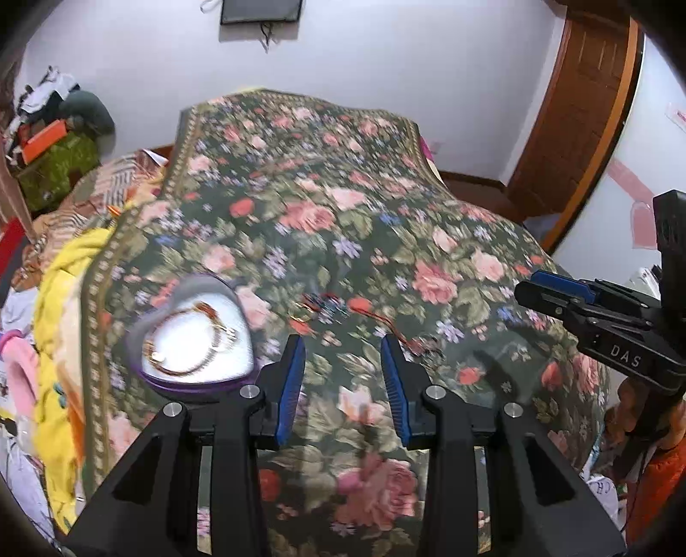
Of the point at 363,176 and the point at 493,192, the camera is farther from the point at 493,192.
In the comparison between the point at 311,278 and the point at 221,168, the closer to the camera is the point at 311,278.
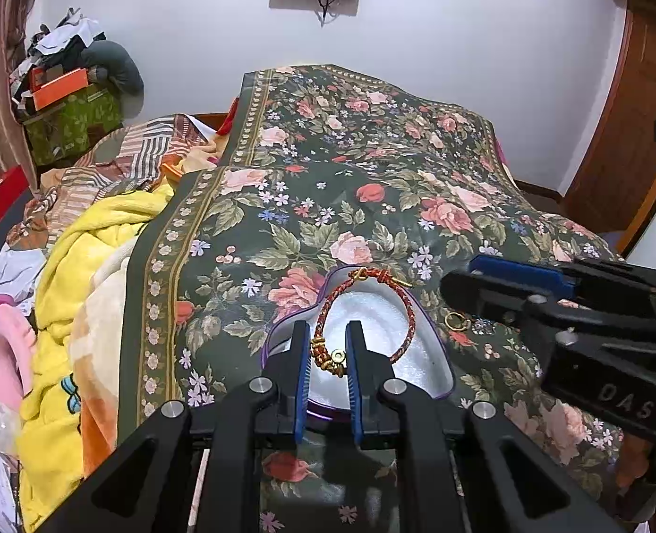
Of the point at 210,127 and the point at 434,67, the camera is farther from the point at 434,67.
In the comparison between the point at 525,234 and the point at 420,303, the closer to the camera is the point at 420,303.
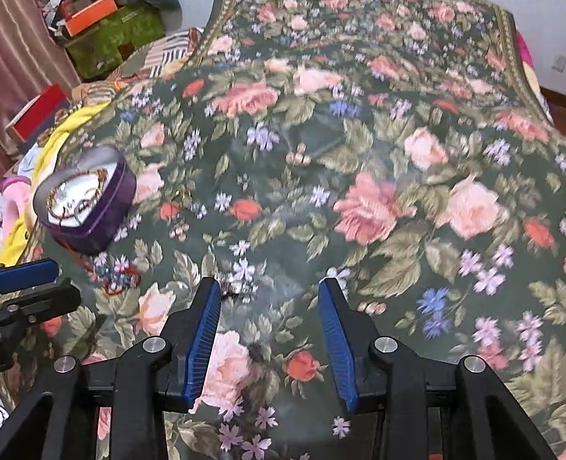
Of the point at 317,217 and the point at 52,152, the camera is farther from the point at 52,152.
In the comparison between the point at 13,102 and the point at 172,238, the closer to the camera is the point at 172,238.
